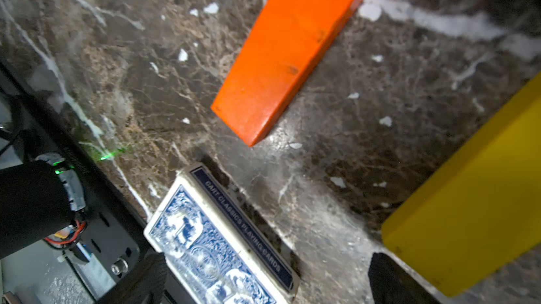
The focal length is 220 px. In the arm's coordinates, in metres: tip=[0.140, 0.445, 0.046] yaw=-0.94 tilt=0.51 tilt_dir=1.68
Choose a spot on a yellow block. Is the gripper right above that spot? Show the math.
Yellow block: pixel (502, 194)
Where the gripper would land: (292, 221)
Error right in the image: about 0.075 m
Error up in the image: about 0.038 m
Image right, in the arm's axes = (cos(yaw), sin(yaw)) = (cos(-0.94), sin(-0.94)) = (0.590, -0.808)
Image up, in the arm's axes = (-sin(yaw), cos(yaw)) = (0.808, 0.590)
Move = error right * image right + error up * image up = 0.075 * (0.590, -0.808) + 0.038 * (0.808, 0.590) = (0.075, -0.038) m
New position = tip + move = (0.140, 0.445) + (0.075, -0.038) = (0.215, 0.407) m
Distance to move = sqrt(0.075^2 + (-0.038)^2) = 0.084 m
Lined up (within 0.02 m)? 0.084 >= 0.02, so no
